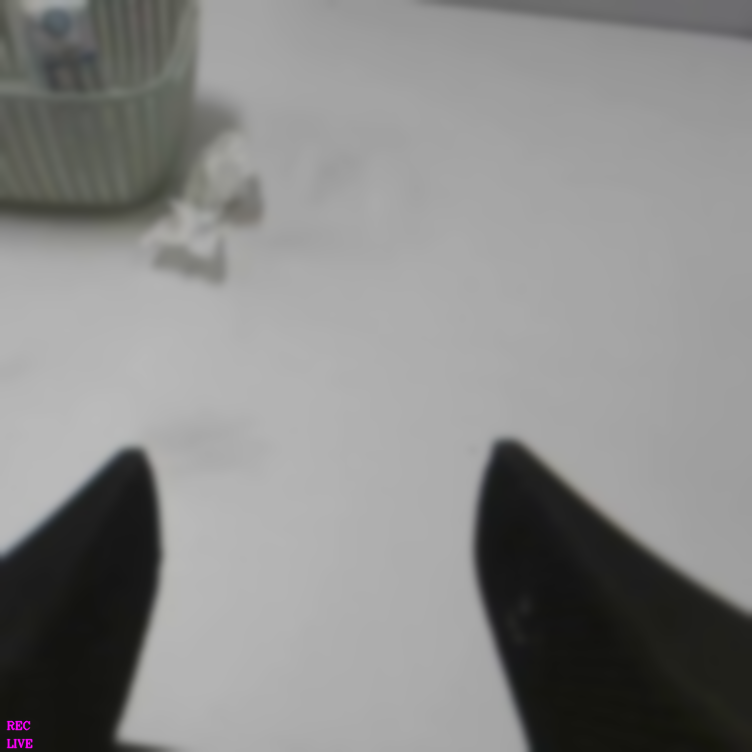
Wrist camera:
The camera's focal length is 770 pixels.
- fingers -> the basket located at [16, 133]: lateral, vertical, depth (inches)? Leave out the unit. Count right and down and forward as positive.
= -6, +0, +13
